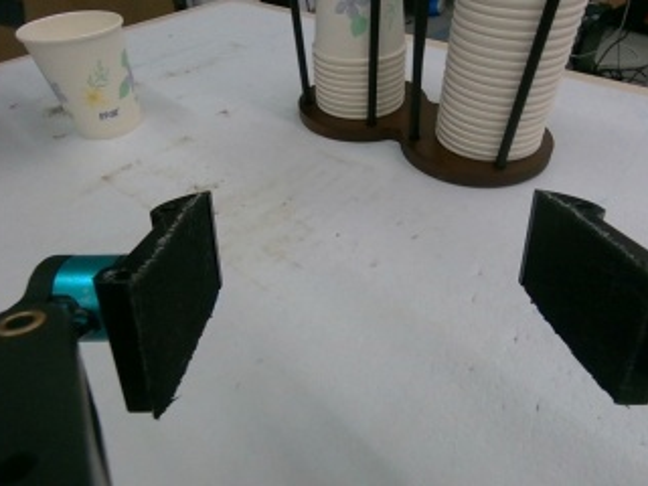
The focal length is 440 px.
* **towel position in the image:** No towel in this image
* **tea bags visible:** No
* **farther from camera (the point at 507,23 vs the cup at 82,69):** The cup at 82,69
